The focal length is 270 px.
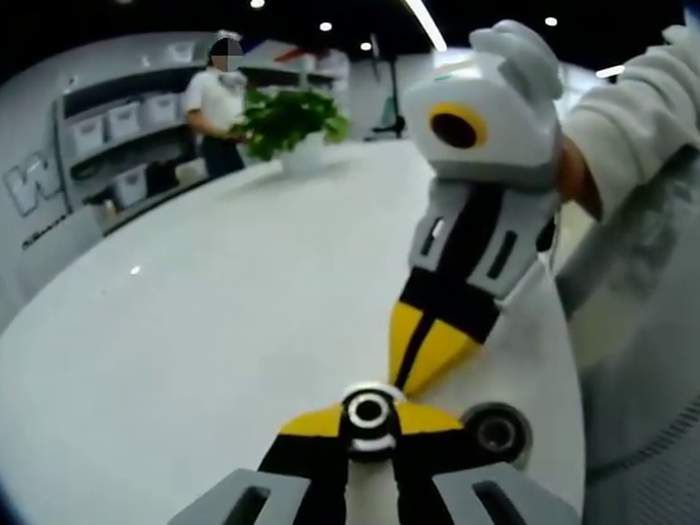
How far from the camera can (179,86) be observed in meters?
1.793

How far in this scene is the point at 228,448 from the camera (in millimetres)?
116

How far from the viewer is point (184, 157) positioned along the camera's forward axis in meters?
2.265

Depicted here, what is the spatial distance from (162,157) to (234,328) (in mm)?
2782

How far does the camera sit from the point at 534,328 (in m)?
0.170

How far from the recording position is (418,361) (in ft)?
0.441

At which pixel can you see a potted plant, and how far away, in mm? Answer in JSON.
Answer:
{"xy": [286, 118], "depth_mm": 661}

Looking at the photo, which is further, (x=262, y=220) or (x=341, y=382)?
(x=262, y=220)

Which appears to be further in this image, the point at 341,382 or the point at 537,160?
the point at 341,382

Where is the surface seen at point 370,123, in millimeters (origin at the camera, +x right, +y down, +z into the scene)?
(358, -2680, 4672)

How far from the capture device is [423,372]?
0.131 meters

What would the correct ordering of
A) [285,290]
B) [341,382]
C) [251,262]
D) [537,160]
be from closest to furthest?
1. [537,160]
2. [341,382]
3. [285,290]
4. [251,262]

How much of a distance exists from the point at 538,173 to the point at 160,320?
334 millimetres

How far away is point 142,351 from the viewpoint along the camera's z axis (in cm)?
19.0

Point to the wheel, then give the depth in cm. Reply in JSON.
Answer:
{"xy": [371, 414], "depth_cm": 11.6}

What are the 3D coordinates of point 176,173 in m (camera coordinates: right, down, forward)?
(-1.517, -0.800, 1.914)

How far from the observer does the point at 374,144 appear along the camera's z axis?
1487mm

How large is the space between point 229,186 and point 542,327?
950mm

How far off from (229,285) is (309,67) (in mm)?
3720
